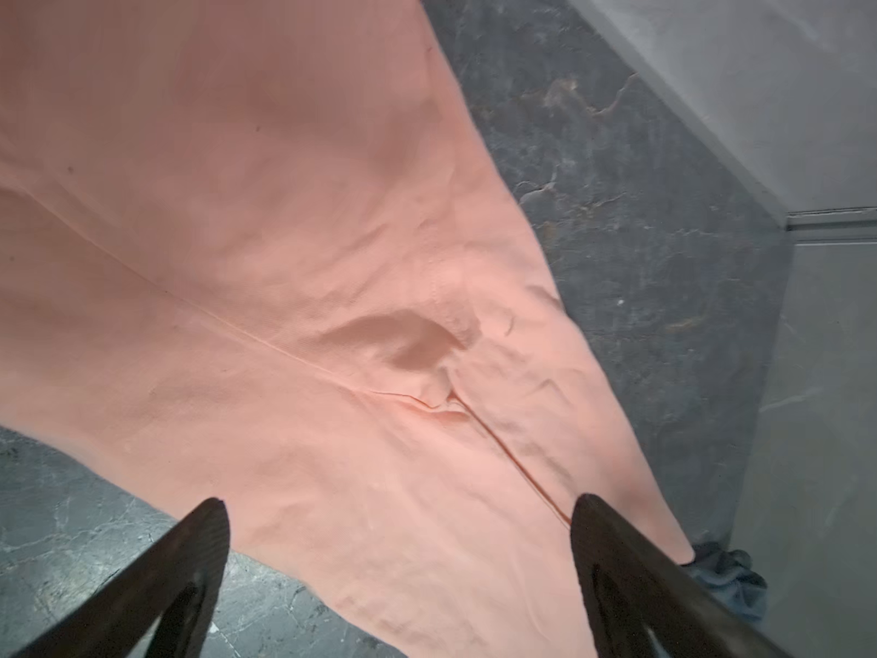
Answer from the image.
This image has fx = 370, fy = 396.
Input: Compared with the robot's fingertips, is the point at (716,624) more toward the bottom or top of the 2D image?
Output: The point at (716,624) is nearer the bottom of the 2D image than the robot's fingertips.
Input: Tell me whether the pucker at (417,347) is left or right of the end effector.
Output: That's right.
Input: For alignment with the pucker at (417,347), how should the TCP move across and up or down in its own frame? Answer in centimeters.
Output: Move 1.1 centimeters to the right and 2.1 centimeters down.
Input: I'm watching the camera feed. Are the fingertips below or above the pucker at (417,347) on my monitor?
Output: The fingertips appear below the pucker at (417,347) in the photo.
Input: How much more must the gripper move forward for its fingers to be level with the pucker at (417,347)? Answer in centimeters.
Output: 11.6 centimeters from the fingertips.
